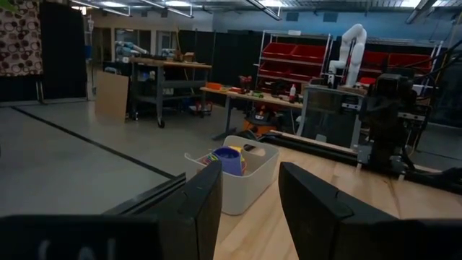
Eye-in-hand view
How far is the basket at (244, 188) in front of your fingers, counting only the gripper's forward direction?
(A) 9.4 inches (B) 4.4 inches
A
